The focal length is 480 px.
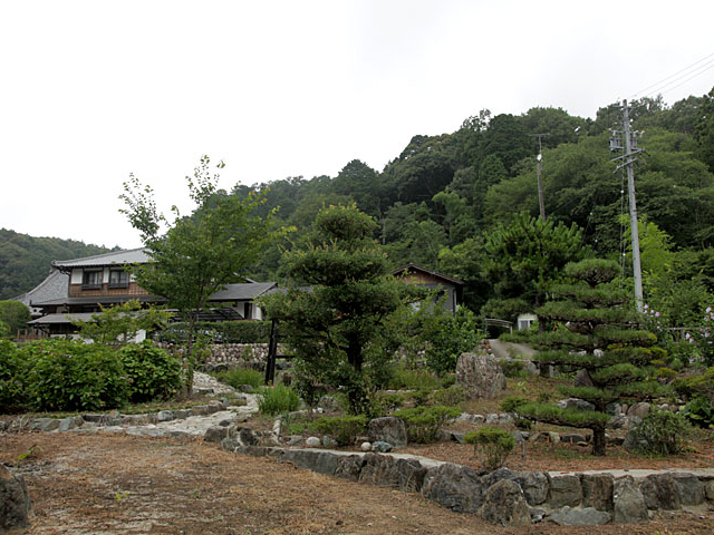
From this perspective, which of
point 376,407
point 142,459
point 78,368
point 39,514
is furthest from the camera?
point 78,368

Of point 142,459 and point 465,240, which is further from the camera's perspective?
point 465,240

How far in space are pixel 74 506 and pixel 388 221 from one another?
121 ft

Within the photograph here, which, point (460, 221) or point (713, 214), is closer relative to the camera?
point (713, 214)

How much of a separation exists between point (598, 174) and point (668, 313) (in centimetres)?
1869

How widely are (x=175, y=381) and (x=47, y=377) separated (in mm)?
2483

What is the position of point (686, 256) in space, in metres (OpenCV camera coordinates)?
(15.04, -0.48, 21.90)

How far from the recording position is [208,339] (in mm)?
11413

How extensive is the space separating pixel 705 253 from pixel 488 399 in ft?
55.2

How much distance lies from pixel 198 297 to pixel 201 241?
4.49 ft

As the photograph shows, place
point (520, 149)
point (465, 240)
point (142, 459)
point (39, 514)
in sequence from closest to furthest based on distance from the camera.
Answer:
point (39, 514)
point (142, 459)
point (465, 240)
point (520, 149)

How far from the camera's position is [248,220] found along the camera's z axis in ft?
38.7

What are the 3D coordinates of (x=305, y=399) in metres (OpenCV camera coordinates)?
(-0.81, 2.07, 7.46)

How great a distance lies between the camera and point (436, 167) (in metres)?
44.7

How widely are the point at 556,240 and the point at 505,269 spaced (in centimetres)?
163

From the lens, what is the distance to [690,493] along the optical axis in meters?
3.86

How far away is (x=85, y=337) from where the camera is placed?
12.3 m

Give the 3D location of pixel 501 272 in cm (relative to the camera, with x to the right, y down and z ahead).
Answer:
(421, 15, 1396)

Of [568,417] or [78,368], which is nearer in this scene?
[568,417]

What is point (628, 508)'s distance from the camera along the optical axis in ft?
12.0

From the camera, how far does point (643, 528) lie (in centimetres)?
347

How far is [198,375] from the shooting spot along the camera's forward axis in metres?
16.3

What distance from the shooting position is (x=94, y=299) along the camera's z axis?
2864 centimetres
